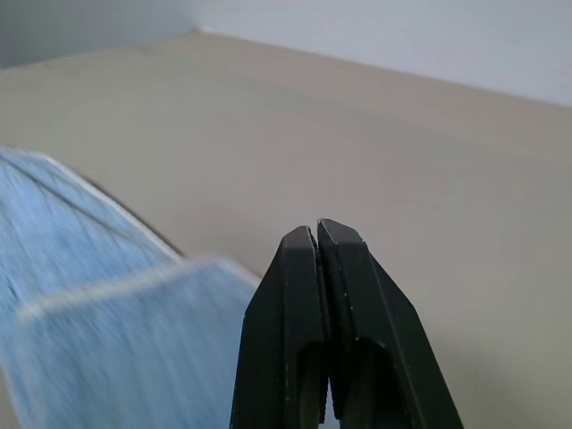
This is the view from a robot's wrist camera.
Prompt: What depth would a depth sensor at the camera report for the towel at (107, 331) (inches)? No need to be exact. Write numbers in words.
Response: seven inches

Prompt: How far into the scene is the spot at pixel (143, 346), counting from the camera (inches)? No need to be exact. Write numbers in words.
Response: seven inches

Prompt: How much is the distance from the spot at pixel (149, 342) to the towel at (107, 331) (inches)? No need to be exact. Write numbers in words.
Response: one inch

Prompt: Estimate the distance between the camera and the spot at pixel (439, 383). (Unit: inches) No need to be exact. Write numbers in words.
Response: two inches

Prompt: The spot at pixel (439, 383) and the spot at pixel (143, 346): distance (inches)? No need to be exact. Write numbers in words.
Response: six inches

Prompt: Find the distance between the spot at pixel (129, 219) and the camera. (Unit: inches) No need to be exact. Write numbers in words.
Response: eleven inches

